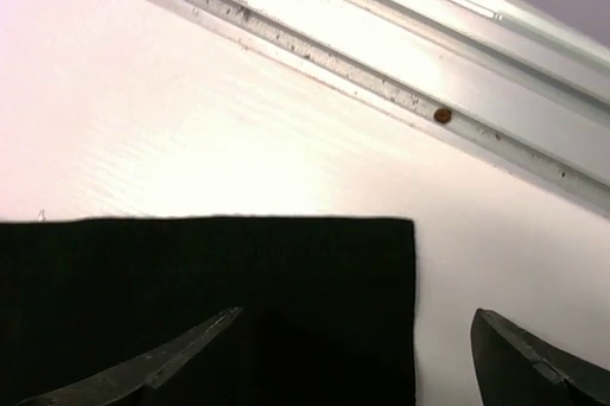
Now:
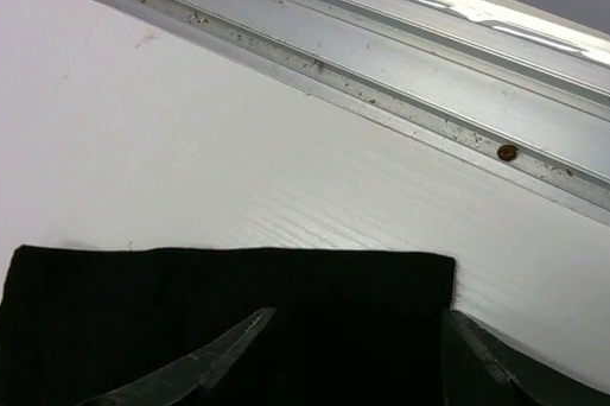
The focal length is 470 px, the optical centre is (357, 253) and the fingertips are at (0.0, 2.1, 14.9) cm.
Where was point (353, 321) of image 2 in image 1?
[318, 286]
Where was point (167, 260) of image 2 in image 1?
[101, 232]
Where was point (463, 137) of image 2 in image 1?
[400, 98]
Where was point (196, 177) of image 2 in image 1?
[119, 136]
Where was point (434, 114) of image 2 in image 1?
[371, 74]
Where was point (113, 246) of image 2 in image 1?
[21, 216]
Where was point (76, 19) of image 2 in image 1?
out of view
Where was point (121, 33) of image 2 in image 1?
out of view
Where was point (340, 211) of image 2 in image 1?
[288, 174]
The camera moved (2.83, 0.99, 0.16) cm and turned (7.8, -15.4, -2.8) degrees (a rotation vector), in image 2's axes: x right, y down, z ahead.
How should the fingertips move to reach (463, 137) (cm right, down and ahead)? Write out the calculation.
Same point in image 1: (400, 98)
Lens distortion: small
Corrected for the turn = (400, 98) rotated by (-7.8, 15.4, 2.8) degrees = (536, 165)
Disparity in x = 536 − 463 = 73 px
Pixels from centre = 536 − 357 = 179 px
Depth = (focal length × move right − pixels from centre × move ahead) / disparity = (470 × 2.83 − 179 × 0.16) / 73 = (1330.1 − 28.64) / 73 = 1301.46 / 73 = 17.8 cm
Right of the camera = (x − centre x) × depth / focal length = (463 − 357) × 17.8 / 470 = 4.0 cm
Down from the camera = (y − centre y) × depth / focal length = (137 − 253) × 17.8 / 470 = -4.4 cm
From the fingertips = (right, down, depth) − fingertips = (4.0, -4.4, 17.8) − (0.0, 2.1, 14.9) = (4.0, -6.5, 2.9) cm
Between the fingers? no
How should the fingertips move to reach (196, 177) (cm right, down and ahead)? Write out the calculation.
Same point in image 1: (119, 136)
Lens distortion: small
Corrected for the turn = (119, 136) rotated by (-7.8, 15.4, 2.8) degrees = (269, 202)
Disparity in x = 269 − 196 = 73 px
Pixels from centre = 269 − 357 = -88 px
Depth = (focal length × move right − pixels from centre × move ahead) / disparity = (470 × 2.83 − (-88) × 0.16) / 73 = (1330.1 − (-14.08)) / 73 = 1344.18 / 73 = 18.4 cm
Right of the camera = (x − centre x) × depth / focal length = (196 − 357) × 18.4 / 470 = -6.3 cm
Down from the camera = (y − centre y) × depth / focal length = (177 − 253) × 18.4 / 470 = -3.0 cm
From the fingertips = (right, down, depth) − fingertips = (-6.3, -3.0, 18.4) − (0.0, 2.1, 14.9) = (-6.3, -5.1, 3.5) cm
Between the fingers? no
